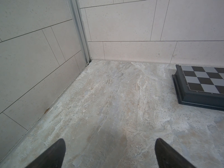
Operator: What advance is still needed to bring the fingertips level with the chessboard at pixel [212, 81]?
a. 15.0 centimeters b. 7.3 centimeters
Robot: a.
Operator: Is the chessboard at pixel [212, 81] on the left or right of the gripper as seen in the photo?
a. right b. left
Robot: a.
